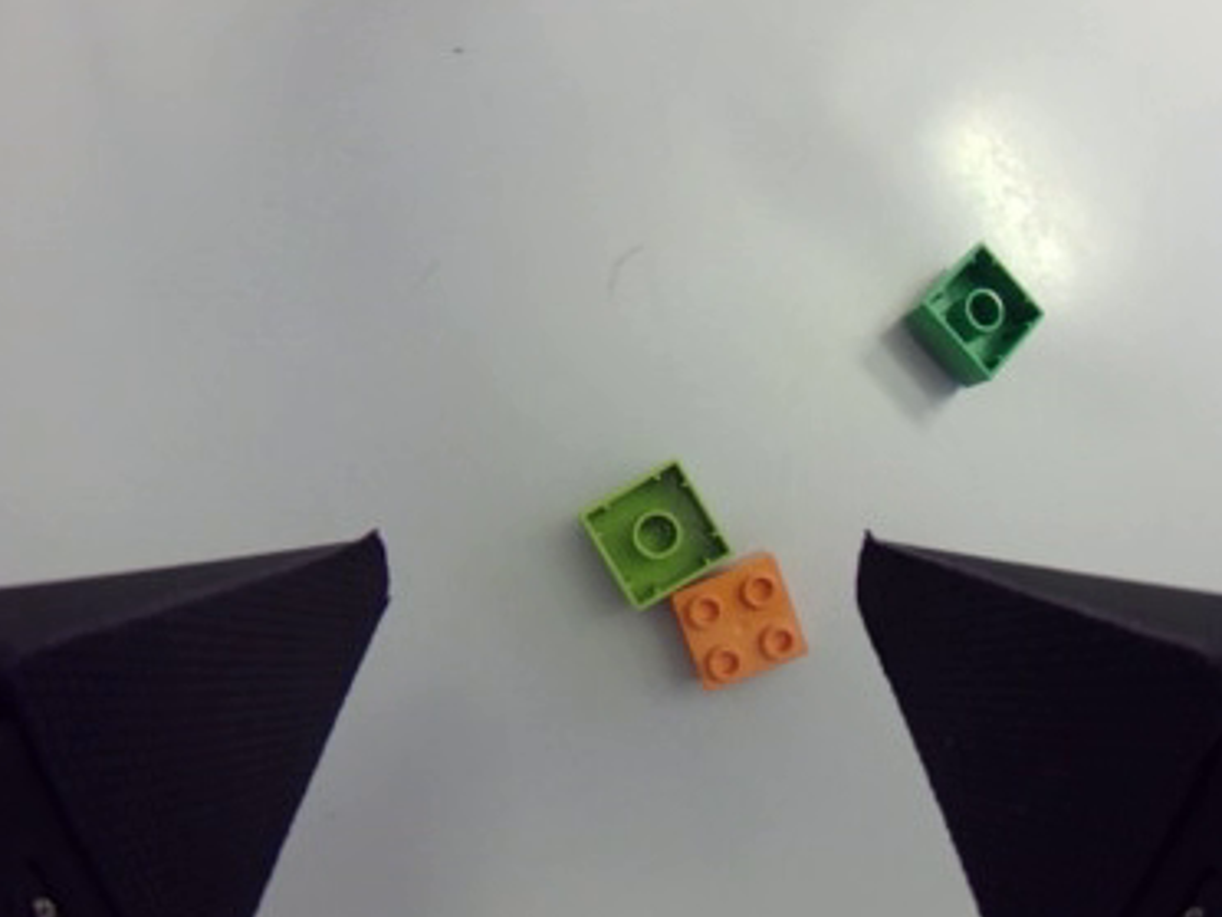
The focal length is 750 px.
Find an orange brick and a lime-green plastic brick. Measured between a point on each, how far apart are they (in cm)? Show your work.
Orange brick: at (740, 632), depth ≈ 19.6 cm
Lime-green plastic brick: at (655, 534), depth ≈ 20.4 cm
Difference in the image plane ≈ 3.6 cm
Depth difference = 20.4 − 19.6 = 0.8 cm
Straight-line distance = √(difference in the image plane² + depth difference²) = √(3.6² + 0.8²) = 3.7 cm
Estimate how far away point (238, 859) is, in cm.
6.0
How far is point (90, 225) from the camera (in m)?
0.245
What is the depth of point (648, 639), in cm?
21.5
